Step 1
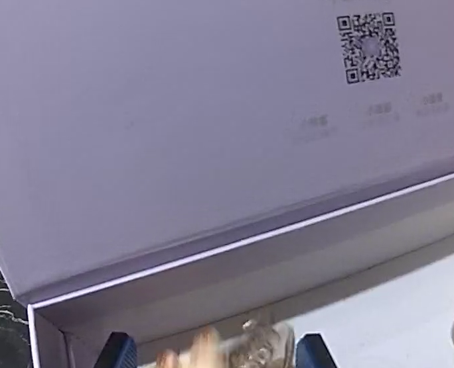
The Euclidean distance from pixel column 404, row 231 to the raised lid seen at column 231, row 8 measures 10.1 cm.
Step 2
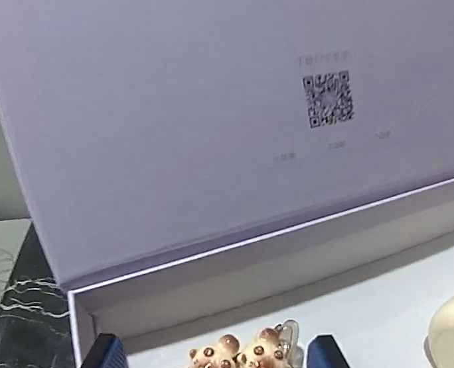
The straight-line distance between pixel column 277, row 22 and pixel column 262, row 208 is 6.6 cm.
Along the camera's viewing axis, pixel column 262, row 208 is 14.8 cm out.
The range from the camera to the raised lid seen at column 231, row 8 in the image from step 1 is 9.1 cm.
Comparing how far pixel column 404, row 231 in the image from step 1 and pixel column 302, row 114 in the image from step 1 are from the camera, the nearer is pixel column 302, row 114 in the image from step 1.
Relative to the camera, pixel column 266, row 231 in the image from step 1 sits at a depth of 11.2 cm.
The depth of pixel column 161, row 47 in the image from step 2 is 12.6 cm.
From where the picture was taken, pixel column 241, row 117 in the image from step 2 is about 13.7 cm away.
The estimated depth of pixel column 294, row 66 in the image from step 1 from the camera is 9.9 cm.
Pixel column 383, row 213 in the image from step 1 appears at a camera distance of 12.5 cm.
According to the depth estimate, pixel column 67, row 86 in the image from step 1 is 8.8 cm from the camera.
